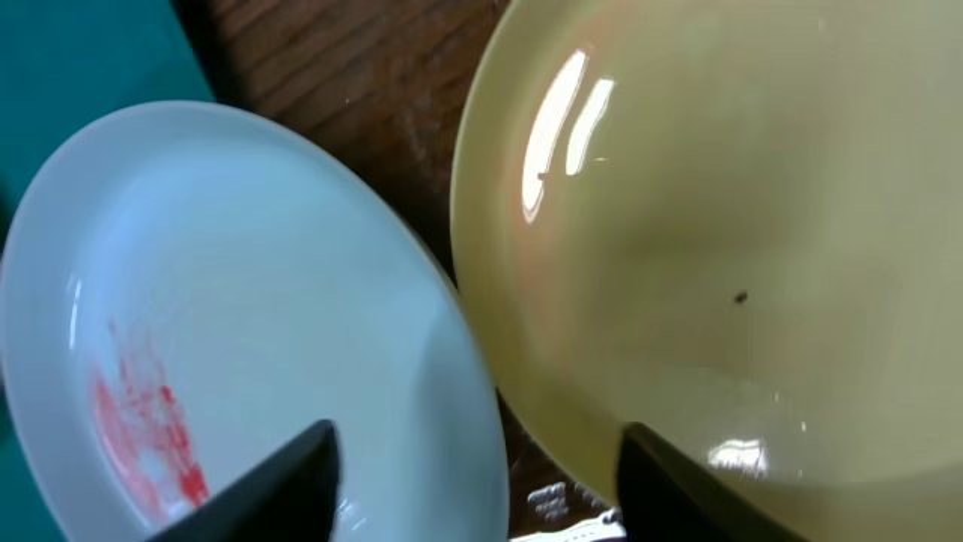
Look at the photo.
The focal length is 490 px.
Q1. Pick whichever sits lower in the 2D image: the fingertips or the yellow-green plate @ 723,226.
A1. The fingertips

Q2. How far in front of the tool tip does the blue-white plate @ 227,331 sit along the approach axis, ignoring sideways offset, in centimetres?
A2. 6.7 centimetres

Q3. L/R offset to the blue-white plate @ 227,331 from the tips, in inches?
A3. Left 3.3 inches

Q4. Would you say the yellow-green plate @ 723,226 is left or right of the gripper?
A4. Right

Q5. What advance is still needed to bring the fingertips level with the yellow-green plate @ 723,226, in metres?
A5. 0.054 metres

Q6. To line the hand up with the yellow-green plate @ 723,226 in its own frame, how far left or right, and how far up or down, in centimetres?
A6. Right 6.7 centimetres, then up 2.7 centimetres

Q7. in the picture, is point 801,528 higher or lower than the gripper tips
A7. Lower

